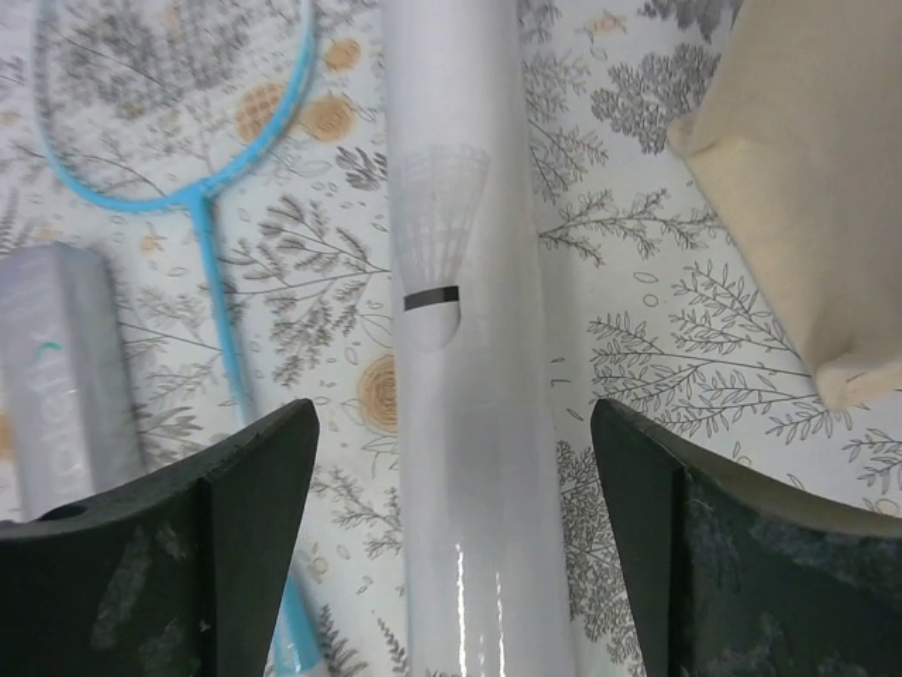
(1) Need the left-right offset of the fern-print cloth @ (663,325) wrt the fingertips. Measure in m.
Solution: Right: 0.098 m
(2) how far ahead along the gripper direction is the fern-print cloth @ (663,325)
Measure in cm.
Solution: 8.9 cm
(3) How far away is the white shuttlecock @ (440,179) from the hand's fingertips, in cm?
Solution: 11.0 cm
